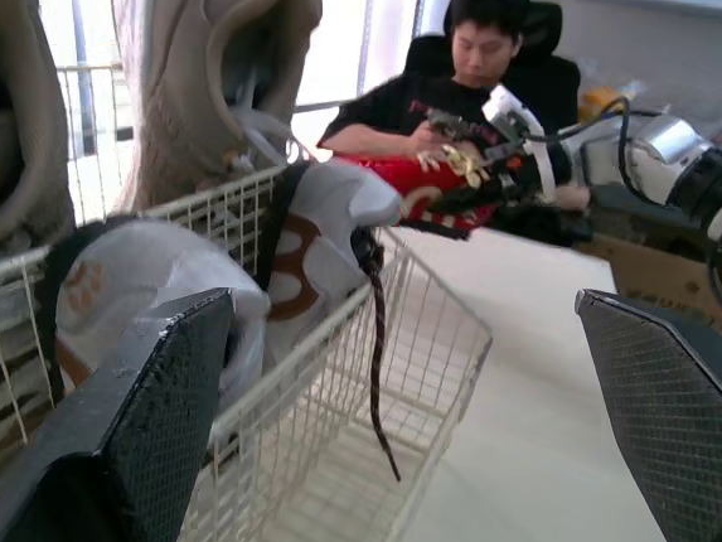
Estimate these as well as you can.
<question>Report the depth value at the surface at (15, 86).
A. 625 millimetres
B. 303 millimetres
C. 1286 millimetres
D. 147 millimetres</question>
<answer>D. 147 millimetres</answer>
<question>Report the depth value at the surface at (6, 436).
A. 124 millimetres
B. 82 millimetres
C. 188 millimetres
D. 285 millimetres</question>
<answer>C. 188 millimetres</answer>
<question>Report the depth value at the surface at (396, 381).
A. 424 millimetres
B. 824 millimetres
C. 3113 millimetres
D. 1601 millimetres</question>
<answer>A. 424 millimetres</answer>
